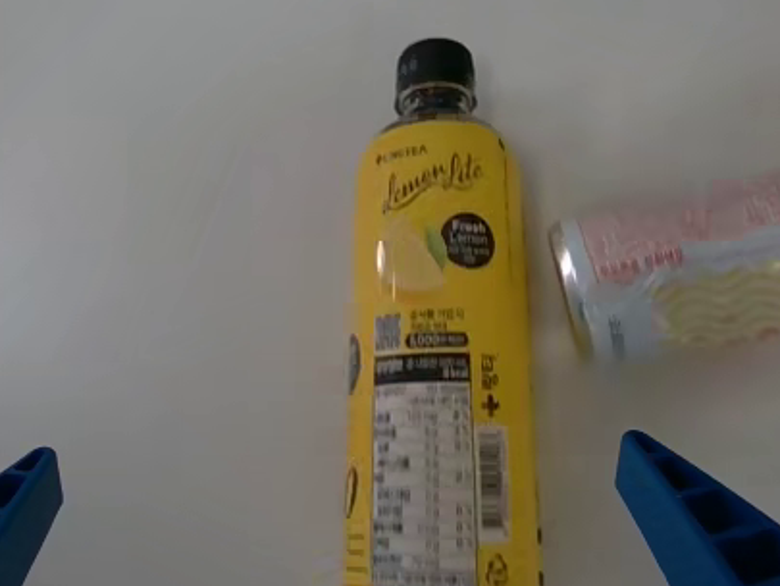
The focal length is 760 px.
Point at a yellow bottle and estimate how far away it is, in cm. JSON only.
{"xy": [440, 479], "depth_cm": 22.4}
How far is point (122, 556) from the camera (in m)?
0.311
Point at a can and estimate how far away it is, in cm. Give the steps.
Location: (723, 265)
Endpoints: (676, 201), (705, 345)
Apparent size = sqrt((705 - 676)^2 + (345 - 201)^2) = 147 px
Real size: about 4.7 cm
Distance = focal length * real size / apparent size = 760 * 4.7 / 147 = 24.3 cm
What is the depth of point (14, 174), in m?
0.399
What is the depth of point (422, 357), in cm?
23.7
